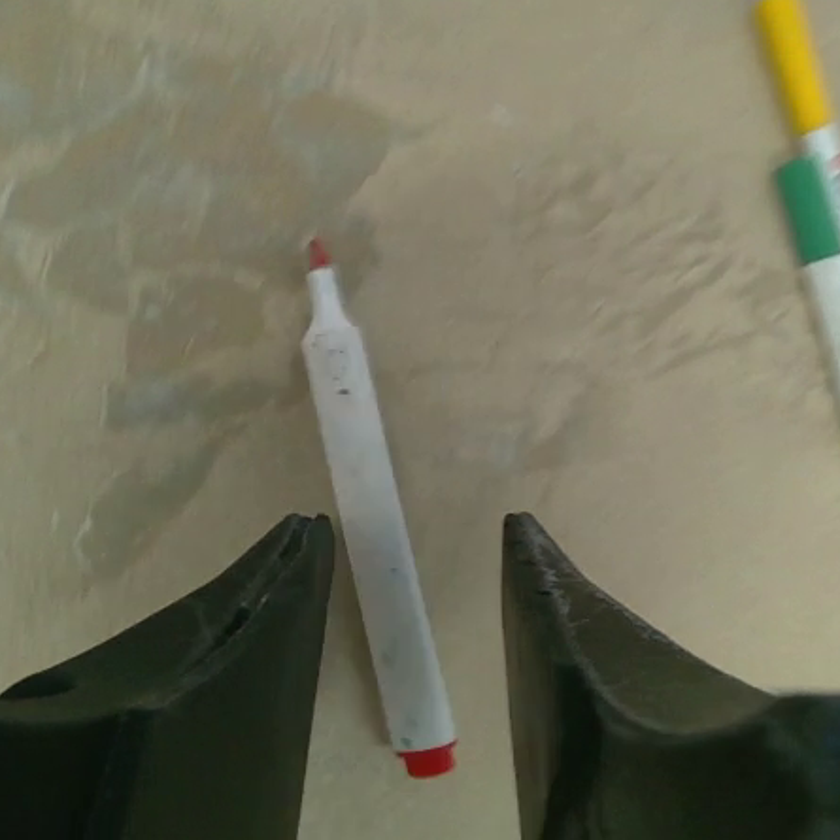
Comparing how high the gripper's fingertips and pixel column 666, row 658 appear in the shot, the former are higher.
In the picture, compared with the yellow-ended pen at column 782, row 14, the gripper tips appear lower.
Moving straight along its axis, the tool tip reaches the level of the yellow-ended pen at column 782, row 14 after 16 centimeters.
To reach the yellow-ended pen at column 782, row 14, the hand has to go right.
